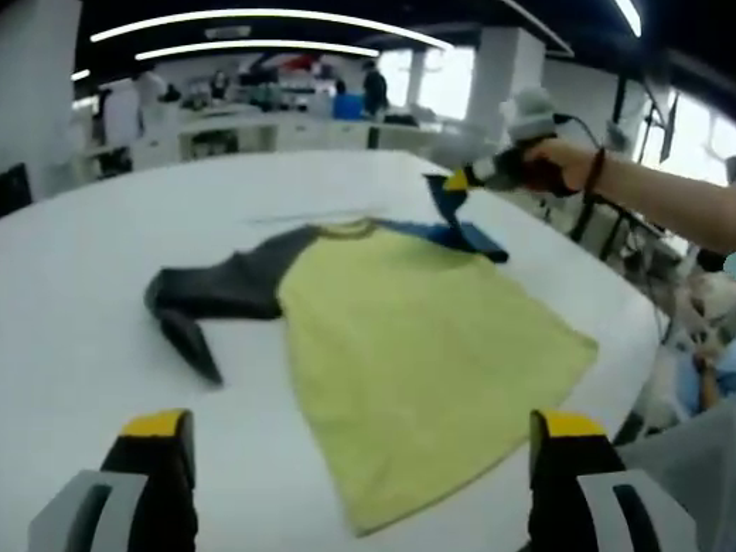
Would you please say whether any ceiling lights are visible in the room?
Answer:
Yes, several are visible.
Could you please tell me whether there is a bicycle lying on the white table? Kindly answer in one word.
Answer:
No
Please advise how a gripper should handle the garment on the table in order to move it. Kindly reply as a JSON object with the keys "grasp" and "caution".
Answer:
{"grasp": "Pinch a fold of fabric at an edge or shoulder and lift slowly", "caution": "Avoid pulling hard, as the cloth may stretch or bunch up"}
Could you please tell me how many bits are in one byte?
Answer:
Eight bits
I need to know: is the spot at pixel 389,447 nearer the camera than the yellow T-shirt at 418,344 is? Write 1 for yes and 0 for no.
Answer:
1
